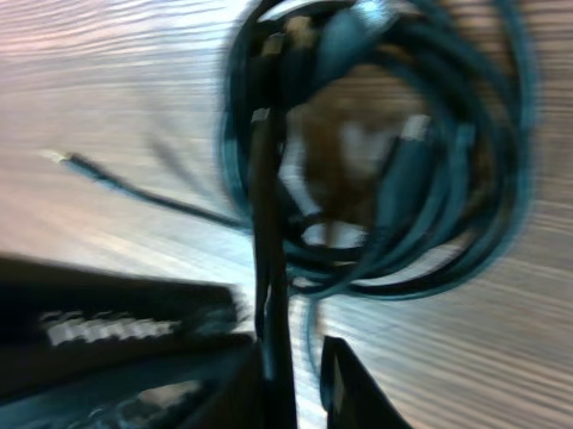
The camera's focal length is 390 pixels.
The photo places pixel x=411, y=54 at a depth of 0.12 m.
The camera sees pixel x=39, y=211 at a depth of 0.37 m.
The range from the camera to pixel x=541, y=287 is 0.14 m.
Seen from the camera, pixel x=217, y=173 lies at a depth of 0.21 m.
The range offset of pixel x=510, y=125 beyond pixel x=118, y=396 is 0.04 m.
